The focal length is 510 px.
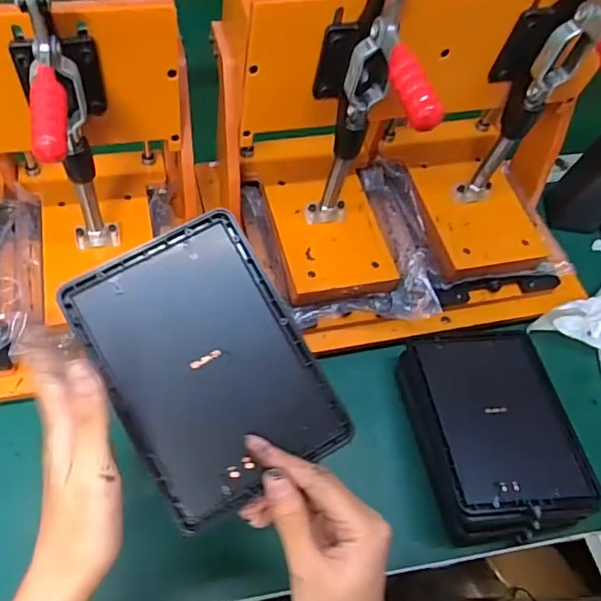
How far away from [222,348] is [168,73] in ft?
0.723

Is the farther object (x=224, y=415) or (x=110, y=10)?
(x=110, y=10)

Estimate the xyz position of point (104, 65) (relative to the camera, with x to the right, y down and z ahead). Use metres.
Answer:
(-0.143, -0.168, 0.362)

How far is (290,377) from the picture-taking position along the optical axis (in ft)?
0.997

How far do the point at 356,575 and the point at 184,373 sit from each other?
146 millimetres

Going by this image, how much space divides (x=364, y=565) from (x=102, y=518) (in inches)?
5.57

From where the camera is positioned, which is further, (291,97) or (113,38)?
(291,97)

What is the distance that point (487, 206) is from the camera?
1.839ft

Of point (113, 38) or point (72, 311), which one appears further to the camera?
point (113, 38)

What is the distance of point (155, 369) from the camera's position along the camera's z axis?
0.290 metres

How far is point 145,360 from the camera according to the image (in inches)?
11.42

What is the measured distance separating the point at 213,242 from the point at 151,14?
16.7 cm

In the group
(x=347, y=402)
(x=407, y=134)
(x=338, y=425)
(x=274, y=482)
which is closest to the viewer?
(x=274, y=482)

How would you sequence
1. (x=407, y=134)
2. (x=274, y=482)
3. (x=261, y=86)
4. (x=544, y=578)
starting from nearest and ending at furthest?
(x=274, y=482)
(x=261, y=86)
(x=407, y=134)
(x=544, y=578)

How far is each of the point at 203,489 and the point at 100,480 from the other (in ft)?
0.235

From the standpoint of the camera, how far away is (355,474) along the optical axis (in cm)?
48.7

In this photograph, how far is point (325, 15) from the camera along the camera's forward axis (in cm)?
38.5

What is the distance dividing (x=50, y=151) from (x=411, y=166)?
0.409 m

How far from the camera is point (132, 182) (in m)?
0.508

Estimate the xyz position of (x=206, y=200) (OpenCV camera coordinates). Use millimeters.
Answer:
(-110, -113, 576)

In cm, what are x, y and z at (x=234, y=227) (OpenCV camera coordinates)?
(-4.3, -4.5, 31.9)

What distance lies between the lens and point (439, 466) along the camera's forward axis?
1.428 ft

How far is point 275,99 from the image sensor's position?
0.434 m
